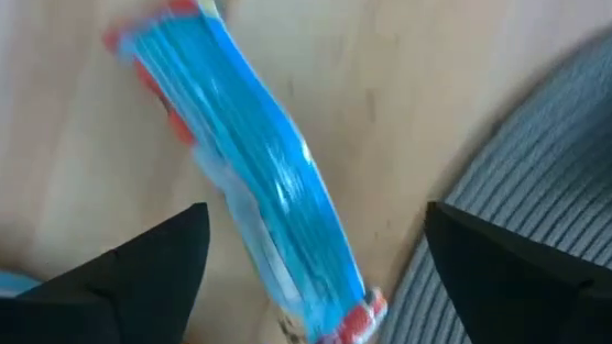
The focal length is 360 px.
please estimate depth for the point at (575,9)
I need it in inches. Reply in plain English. The depth of the point at (575,9) is 5.0 inches.
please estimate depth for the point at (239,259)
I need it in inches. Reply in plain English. The depth of the point at (239,259) is 5.1 inches.
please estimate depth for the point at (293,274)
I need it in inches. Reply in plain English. The depth of the point at (293,274) is 4.3 inches.
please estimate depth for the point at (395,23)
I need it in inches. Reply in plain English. The depth of the point at (395,23) is 4.8 inches.
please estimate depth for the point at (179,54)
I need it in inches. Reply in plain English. The depth of the point at (179,54) is 4.3 inches.
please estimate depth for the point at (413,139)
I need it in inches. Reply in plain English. The depth of the point at (413,139) is 5.1 inches.
